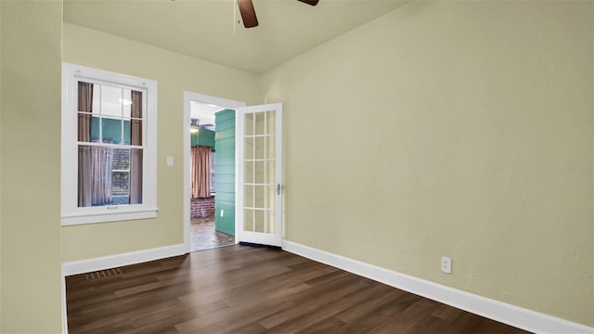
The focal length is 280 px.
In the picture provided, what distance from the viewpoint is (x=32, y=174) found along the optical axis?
3.20ft

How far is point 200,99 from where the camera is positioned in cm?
403

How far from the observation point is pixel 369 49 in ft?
10.0

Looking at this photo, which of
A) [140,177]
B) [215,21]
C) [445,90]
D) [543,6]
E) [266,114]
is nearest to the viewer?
[543,6]

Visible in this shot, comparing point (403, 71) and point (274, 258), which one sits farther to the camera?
point (274, 258)

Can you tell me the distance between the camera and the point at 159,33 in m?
3.30

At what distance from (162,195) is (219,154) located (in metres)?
2.13

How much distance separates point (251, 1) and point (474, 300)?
3102 millimetres

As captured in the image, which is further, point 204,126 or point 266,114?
point 204,126

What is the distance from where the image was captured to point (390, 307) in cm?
234

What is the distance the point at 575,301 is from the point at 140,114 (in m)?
4.48

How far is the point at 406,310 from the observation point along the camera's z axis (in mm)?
2291

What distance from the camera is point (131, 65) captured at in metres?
3.48

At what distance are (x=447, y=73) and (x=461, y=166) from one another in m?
0.80

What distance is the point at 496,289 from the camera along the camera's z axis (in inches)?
85.0

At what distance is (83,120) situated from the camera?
325cm

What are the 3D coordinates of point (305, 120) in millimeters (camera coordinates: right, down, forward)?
(119, -631, 3836)

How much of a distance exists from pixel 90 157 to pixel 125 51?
1329 mm

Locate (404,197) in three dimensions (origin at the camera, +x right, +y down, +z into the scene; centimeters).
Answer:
(103, 29, 274)

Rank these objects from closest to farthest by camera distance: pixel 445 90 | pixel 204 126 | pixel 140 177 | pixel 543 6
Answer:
1. pixel 543 6
2. pixel 445 90
3. pixel 140 177
4. pixel 204 126

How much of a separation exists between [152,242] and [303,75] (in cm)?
293

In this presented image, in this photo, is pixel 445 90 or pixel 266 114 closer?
pixel 445 90

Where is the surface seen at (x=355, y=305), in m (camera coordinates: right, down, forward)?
(0.49, 1.15, 2.37)
